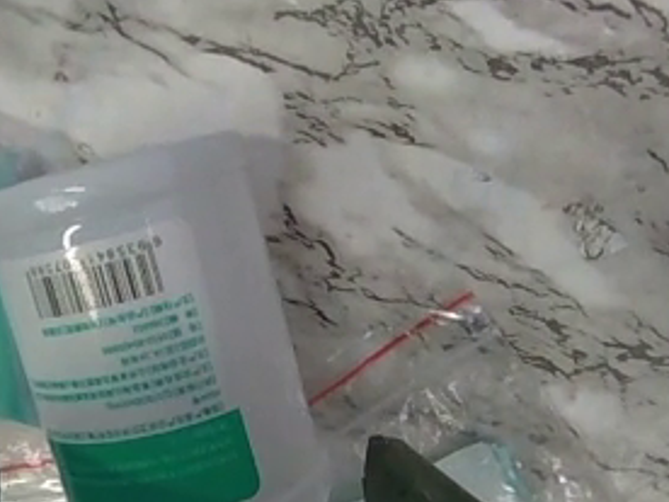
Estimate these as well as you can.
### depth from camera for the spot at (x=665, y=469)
Around 17.7 centimeters.

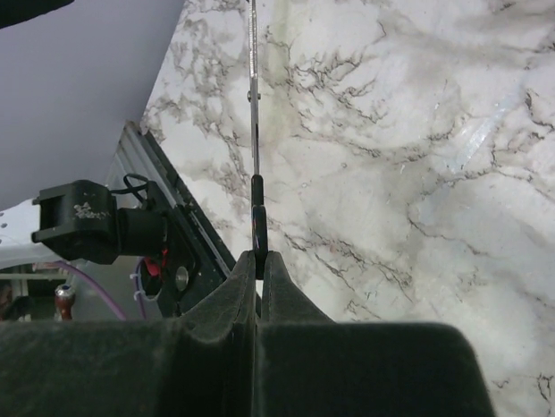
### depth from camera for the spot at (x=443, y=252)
Around 22.0 centimeters.

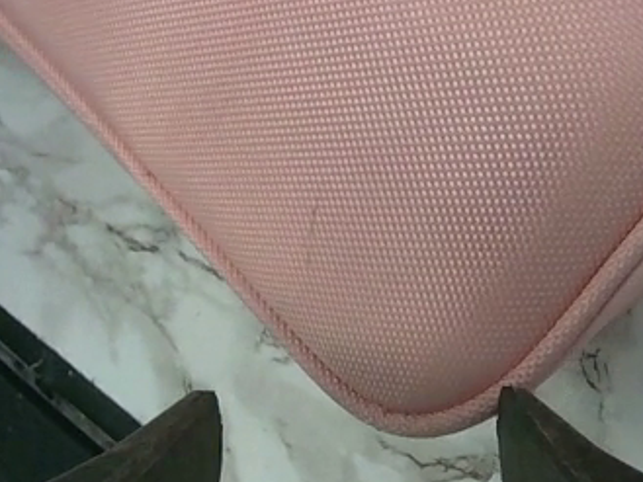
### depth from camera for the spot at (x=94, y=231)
Around 34.0 centimeters.

